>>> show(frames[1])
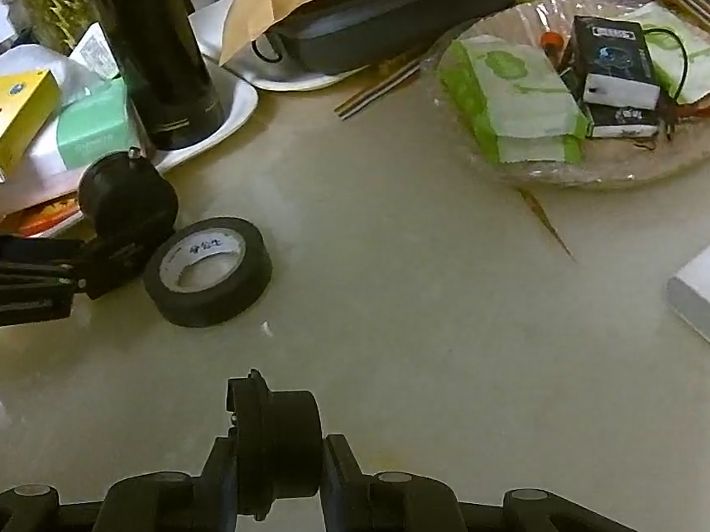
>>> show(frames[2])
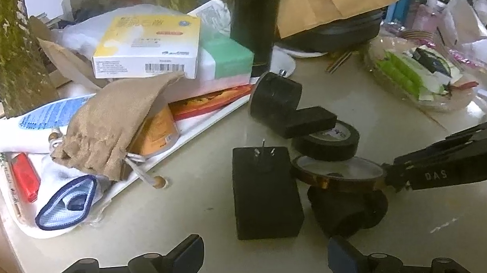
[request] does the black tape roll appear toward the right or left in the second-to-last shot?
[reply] Left
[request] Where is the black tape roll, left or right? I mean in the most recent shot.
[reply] Right
